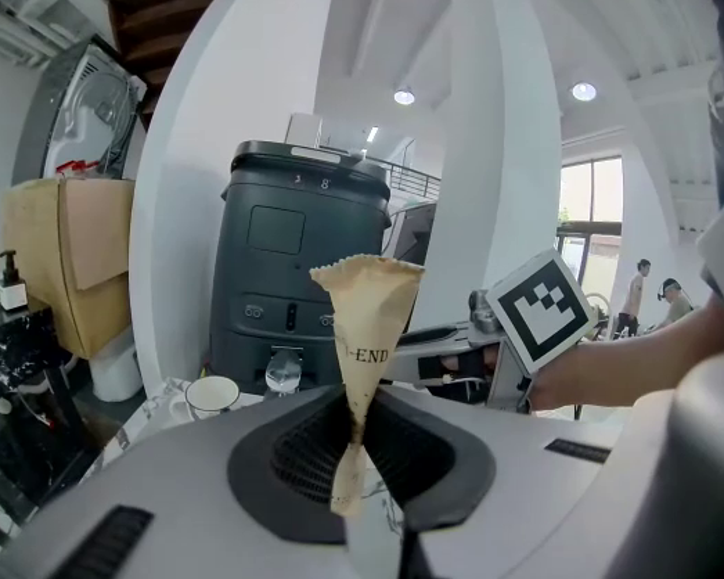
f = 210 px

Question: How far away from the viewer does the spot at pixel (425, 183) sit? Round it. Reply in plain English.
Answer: Along the camera's viewing axis, the spot at pixel (425, 183) is 220 inches out.

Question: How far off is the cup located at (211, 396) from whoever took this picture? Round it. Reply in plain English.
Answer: The distance from the camera to the cup located at (211, 396) is 9 inches.

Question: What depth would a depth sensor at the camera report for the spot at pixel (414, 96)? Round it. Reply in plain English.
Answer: The photo places the spot at pixel (414, 96) at a depth of 157 inches.

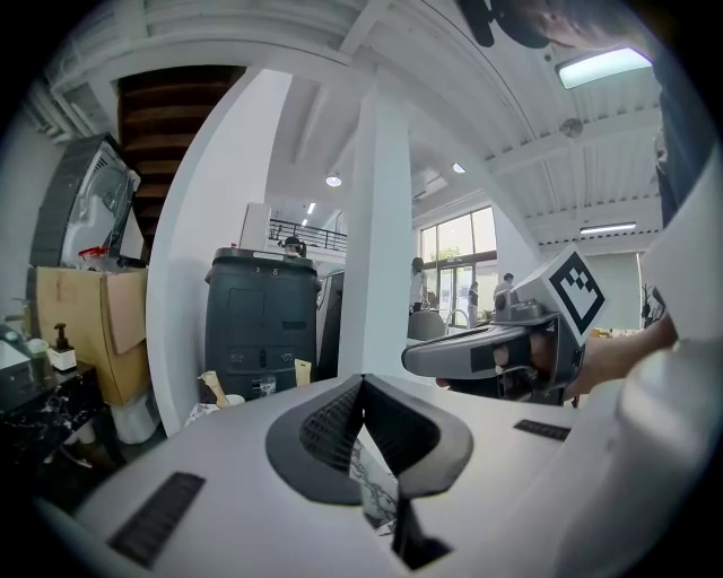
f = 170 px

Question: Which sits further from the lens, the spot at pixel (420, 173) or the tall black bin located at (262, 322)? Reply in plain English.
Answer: Looking at the tall black bin located at (262, 322) and the spot at pixel (420, 173), the one further back is the spot at pixel (420, 173).

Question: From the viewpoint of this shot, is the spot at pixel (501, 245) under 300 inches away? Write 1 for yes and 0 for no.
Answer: 1

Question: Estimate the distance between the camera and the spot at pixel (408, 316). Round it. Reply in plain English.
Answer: The spot at pixel (408, 316) has a depth from the camera of 27 inches.

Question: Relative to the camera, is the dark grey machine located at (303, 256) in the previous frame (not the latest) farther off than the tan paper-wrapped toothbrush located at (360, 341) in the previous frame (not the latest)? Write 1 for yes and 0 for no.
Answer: 1

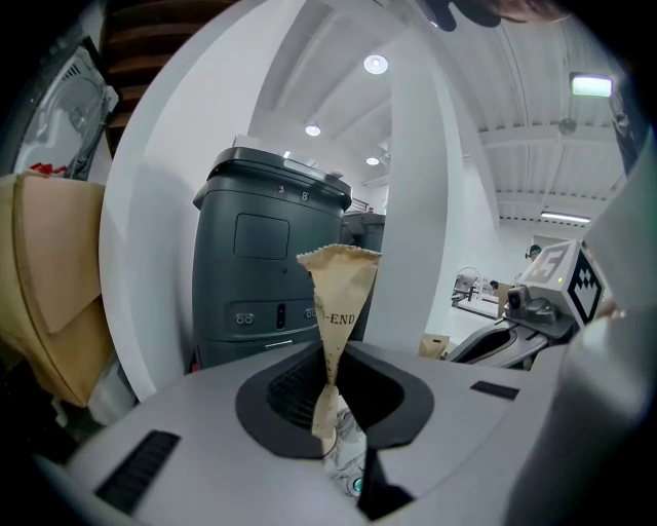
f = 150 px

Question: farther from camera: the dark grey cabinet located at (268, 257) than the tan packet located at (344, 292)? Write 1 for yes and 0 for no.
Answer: 1

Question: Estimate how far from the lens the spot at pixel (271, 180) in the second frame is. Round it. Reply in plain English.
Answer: The spot at pixel (271, 180) in the second frame appears at a camera distance of 178 inches.

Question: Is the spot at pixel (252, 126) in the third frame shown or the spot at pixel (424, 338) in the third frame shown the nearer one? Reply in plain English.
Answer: Of the spot at pixel (252, 126) in the third frame shown and the spot at pixel (424, 338) in the third frame shown, nearest the camera position is the spot at pixel (424, 338) in the third frame shown.

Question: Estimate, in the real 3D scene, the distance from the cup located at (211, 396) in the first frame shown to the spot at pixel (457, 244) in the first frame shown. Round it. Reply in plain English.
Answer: Between the cup located at (211, 396) in the first frame shown and the spot at pixel (457, 244) in the first frame shown, the distance is 21 inches.

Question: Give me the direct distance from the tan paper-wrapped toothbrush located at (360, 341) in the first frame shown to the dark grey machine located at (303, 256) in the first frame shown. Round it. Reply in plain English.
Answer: As the crow flies, the tan paper-wrapped toothbrush located at (360, 341) in the first frame shown to the dark grey machine located at (303, 256) in the first frame shown is 21 inches.

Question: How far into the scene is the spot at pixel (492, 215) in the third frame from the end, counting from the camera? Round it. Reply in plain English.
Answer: Looking through the camera, the spot at pixel (492, 215) in the third frame from the end is about 14 inches away.

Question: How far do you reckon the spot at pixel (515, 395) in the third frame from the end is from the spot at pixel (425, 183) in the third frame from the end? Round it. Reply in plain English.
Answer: The real-world distance between the spot at pixel (515, 395) in the third frame from the end and the spot at pixel (425, 183) in the third frame from the end is approximately 258 inches.

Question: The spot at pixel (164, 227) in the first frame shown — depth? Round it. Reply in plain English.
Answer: The distance from the camera to the spot at pixel (164, 227) in the first frame shown is 17 inches.

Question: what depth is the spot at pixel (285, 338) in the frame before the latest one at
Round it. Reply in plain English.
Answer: The distance between the lens and the spot at pixel (285, 338) in the frame before the latest one is 30 inches.

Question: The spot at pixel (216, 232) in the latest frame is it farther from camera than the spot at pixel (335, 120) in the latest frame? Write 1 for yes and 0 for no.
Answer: 0

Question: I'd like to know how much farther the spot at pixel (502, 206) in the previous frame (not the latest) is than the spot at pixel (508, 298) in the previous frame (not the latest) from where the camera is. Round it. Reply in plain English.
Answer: Along the optical axis, the spot at pixel (502, 206) in the previous frame (not the latest) is offset behind the spot at pixel (508, 298) in the previous frame (not the latest) by 69 inches.

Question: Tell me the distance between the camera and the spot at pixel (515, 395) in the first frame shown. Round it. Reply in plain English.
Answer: Relative to the camera, the spot at pixel (515, 395) in the first frame shown sits at a depth of 5 inches.

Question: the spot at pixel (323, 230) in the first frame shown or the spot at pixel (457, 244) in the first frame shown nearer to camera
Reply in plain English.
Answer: Weighing the spot at pixel (323, 230) in the first frame shown against the spot at pixel (457, 244) in the first frame shown for camera distance, the nearer is the spot at pixel (457, 244) in the first frame shown.

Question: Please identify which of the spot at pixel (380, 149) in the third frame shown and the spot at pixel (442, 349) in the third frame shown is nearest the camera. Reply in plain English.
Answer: Looking at the spot at pixel (380, 149) in the third frame shown and the spot at pixel (442, 349) in the third frame shown, what sits nearer the lens is the spot at pixel (442, 349) in the third frame shown.

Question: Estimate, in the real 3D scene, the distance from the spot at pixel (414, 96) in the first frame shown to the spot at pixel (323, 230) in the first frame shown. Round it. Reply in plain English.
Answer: The distance separating the spot at pixel (414, 96) in the first frame shown and the spot at pixel (323, 230) in the first frame shown is roughly 233 inches.

